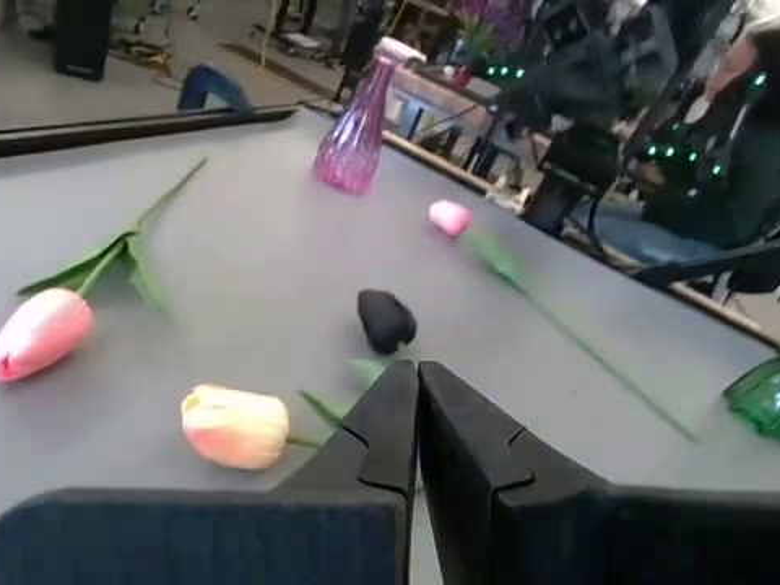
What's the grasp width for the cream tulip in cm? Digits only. 3.3
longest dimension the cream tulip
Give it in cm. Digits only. 4.7
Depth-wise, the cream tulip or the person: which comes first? cream tulip
